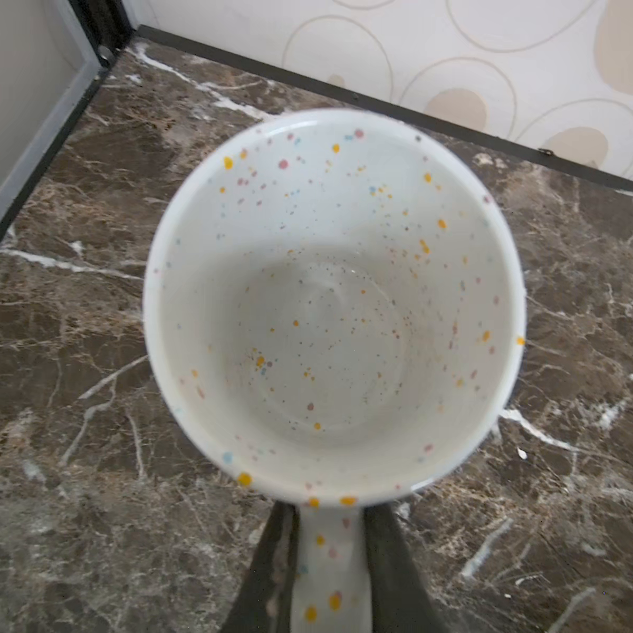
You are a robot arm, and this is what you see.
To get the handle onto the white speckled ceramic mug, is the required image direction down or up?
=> up
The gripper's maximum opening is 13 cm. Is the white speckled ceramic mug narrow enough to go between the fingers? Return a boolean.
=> true
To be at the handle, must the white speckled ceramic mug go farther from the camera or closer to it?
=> closer
